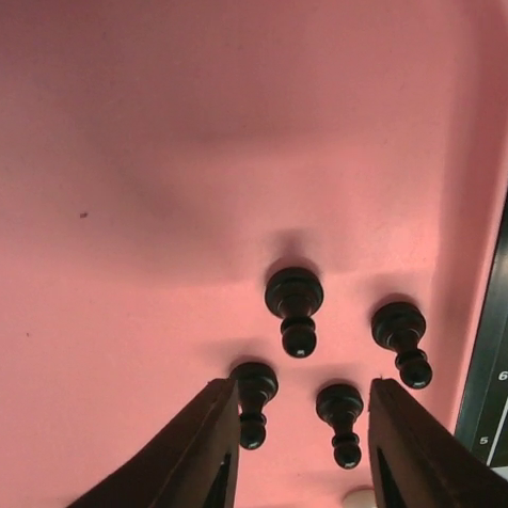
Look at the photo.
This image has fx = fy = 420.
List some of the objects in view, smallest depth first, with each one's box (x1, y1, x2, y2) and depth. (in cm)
black chess pawn: [265, 268, 323, 359], 10.7 cm
black chess pawn: [371, 301, 432, 390], 11.6 cm
black chess pawn: [231, 362, 279, 450], 12.6 cm
black chess pawn: [316, 383, 364, 470], 13.3 cm

